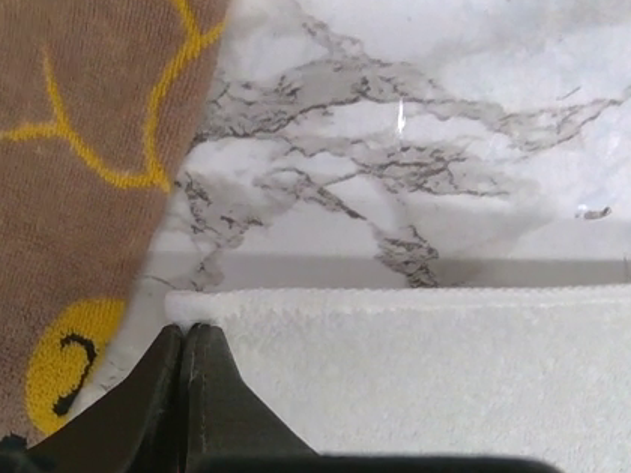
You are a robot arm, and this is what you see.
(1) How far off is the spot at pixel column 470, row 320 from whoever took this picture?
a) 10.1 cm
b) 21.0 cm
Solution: b
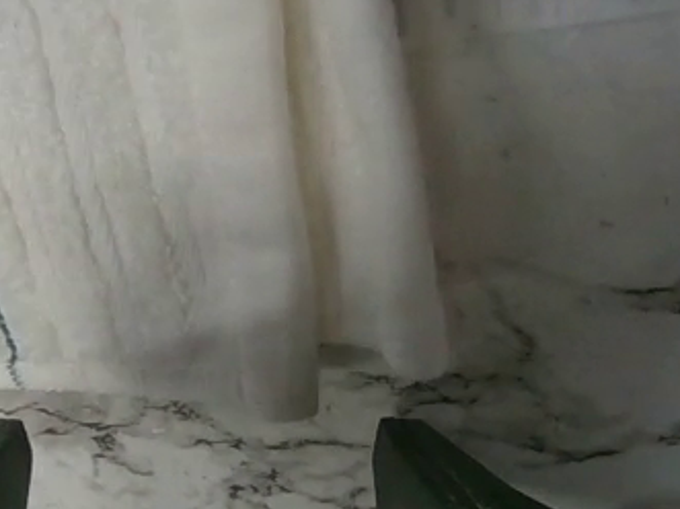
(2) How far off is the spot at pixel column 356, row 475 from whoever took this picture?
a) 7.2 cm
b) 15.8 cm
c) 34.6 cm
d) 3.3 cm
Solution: b
